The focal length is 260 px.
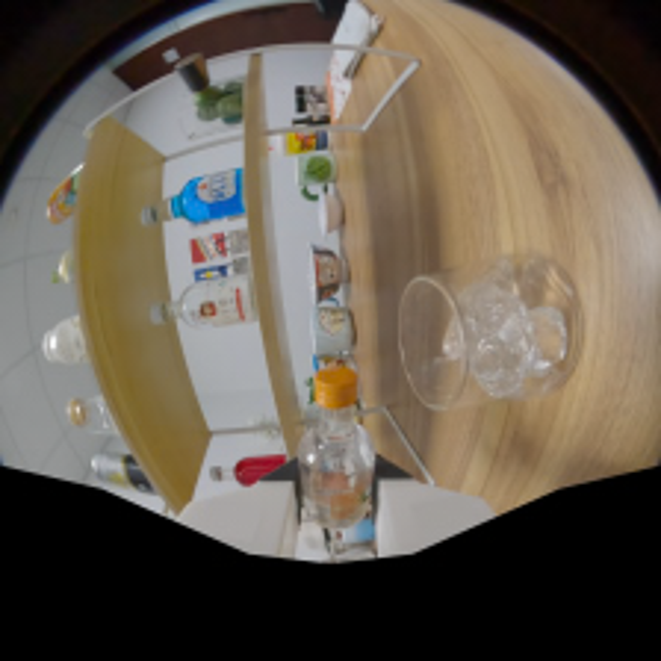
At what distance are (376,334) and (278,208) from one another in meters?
1.73

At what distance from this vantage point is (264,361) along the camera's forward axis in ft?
6.98

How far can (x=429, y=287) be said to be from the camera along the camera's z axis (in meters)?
0.12

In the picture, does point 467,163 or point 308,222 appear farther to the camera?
point 308,222

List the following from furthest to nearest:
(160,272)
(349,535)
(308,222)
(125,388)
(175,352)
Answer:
(308,222) → (349,535) → (175,352) → (160,272) → (125,388)

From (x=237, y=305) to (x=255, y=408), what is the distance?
6.102 ft

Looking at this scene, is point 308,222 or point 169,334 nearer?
point 169,334

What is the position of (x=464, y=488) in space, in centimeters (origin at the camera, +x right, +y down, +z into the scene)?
(13.3, 15.6, 19.5)

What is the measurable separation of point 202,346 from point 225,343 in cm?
22.0

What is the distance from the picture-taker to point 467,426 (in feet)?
0.65

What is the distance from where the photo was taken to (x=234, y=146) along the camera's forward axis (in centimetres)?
157.3

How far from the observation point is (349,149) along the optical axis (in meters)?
0.41

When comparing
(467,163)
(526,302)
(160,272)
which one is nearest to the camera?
(526,302)

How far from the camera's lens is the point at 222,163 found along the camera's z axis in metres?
1.60

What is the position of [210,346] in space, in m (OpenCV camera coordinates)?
(-1.012, 0.122, 2.019)

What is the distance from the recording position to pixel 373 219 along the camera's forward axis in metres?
0.37

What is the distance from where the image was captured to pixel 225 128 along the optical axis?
0.16 m

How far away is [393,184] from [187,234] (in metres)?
1.99

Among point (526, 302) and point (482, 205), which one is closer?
point (526, 302)

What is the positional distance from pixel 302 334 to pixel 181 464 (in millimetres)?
1861

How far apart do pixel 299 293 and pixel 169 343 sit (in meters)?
1.74

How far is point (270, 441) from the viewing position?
1.50 metres

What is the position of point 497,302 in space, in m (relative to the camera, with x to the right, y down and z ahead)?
(0.067, -0.012, 0.087)
